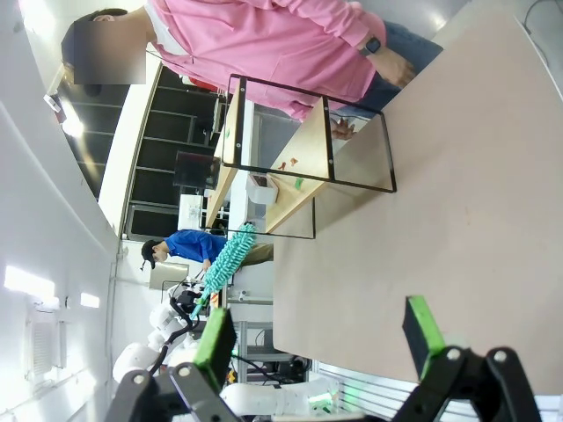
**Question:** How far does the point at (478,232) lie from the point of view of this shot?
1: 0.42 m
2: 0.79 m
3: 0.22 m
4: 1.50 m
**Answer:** 1: 0.42 m

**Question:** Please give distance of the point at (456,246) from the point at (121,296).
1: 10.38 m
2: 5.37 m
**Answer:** 2: 5.37 m

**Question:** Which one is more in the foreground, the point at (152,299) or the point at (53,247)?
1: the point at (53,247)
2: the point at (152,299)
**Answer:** 1: the point at (53,247)

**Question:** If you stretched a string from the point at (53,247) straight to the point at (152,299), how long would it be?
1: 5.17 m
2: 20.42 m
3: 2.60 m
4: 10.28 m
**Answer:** 3: 2.60 m

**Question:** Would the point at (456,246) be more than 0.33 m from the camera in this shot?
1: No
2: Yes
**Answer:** 2: Yes

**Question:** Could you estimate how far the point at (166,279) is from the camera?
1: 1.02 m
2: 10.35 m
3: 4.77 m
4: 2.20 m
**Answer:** 3: 4.77 m

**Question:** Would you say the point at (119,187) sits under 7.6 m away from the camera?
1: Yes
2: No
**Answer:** 1: Yes

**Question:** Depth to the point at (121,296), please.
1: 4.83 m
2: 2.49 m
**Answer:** 1: 4.83 m

